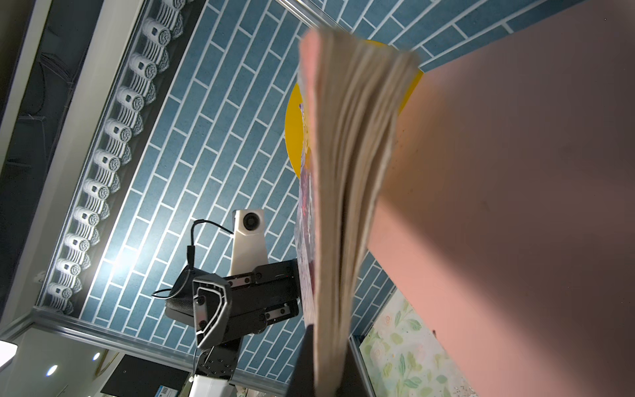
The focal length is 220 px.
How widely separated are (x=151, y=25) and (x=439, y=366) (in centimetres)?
98.3

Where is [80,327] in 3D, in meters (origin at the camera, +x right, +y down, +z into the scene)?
(-0.687, 0.325, 0.638)

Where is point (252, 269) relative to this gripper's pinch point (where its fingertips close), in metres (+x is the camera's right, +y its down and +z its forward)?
(-0.076, 0.015, 0.151)

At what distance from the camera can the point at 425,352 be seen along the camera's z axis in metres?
0.553

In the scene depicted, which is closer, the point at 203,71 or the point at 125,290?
the point at 203,71

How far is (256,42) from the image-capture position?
1.824 feet

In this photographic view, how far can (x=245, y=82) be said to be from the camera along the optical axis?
0.572 m

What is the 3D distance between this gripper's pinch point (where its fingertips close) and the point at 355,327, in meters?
0.807

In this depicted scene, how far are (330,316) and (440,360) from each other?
0.597 m

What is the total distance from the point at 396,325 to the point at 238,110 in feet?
2.361

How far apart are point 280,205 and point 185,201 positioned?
258mm

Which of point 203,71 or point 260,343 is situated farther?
point 260,343

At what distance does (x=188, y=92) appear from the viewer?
55.6 centimetres

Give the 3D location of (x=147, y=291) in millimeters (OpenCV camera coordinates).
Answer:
(-509, 236, 657)

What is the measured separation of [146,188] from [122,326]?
0.410 metres

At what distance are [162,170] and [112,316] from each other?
0.444 m

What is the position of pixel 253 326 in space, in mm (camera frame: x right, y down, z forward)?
(-70, 118, 234)

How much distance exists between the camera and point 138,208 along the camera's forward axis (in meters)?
0.598

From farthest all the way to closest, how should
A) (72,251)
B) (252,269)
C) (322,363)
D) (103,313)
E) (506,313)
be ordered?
(103,313), (72,251), (252,269), (506,313), (322,363)

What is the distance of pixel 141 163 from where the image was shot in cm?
57.4

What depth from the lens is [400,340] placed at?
63.1 cm

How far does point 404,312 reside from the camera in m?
0.660

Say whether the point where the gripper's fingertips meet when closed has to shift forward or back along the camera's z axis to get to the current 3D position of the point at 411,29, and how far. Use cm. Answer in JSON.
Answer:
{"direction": "forward", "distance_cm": 33.2}

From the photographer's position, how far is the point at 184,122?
1.869 ft

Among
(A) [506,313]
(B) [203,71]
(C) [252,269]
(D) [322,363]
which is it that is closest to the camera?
(D) [322,363]

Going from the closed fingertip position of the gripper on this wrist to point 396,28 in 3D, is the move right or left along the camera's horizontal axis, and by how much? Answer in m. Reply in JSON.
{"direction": "right", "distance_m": 0.151}

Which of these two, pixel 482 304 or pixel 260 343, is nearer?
pixel 482 304
